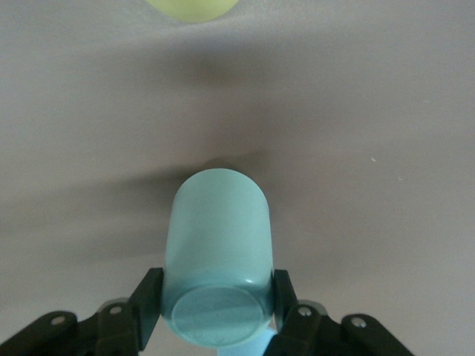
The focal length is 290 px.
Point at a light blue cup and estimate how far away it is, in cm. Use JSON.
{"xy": [217, 294], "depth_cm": 13.1}
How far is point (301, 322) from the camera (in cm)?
10.7
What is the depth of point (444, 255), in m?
0.284
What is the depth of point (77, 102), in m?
0.198
